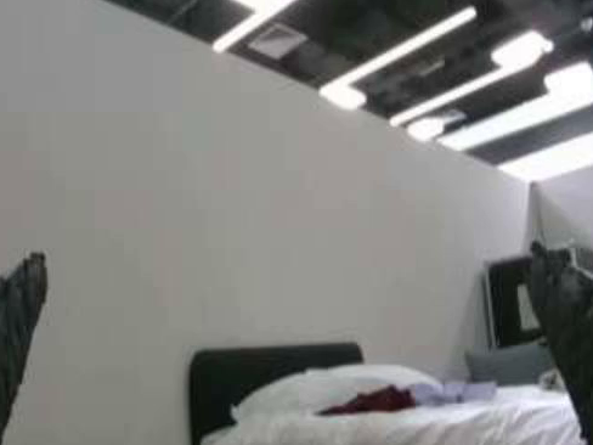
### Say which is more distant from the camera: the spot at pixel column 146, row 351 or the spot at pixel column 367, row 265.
The spot at pixel column 367, row 265

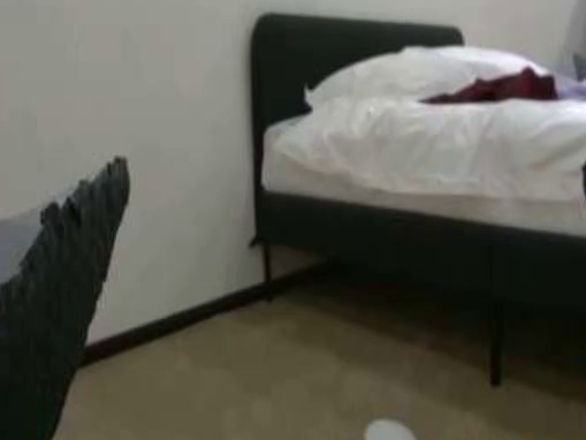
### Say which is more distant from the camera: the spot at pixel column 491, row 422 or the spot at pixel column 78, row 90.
The spot at pixel column 78, row 90

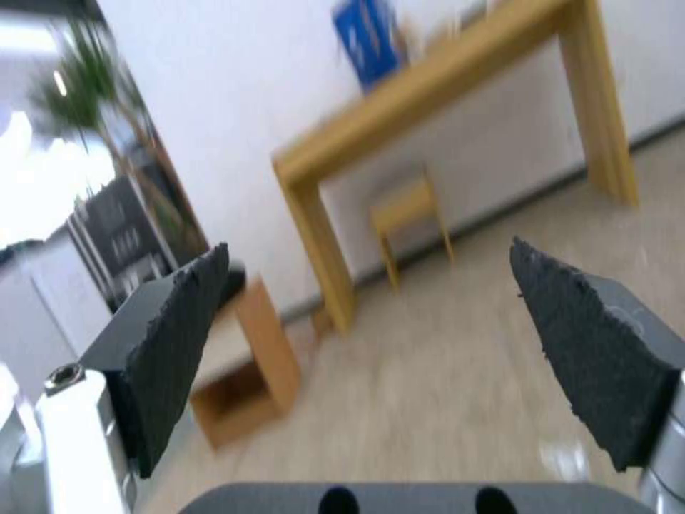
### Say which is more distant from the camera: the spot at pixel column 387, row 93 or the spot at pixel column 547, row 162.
The spot at pixel column 547, row 162

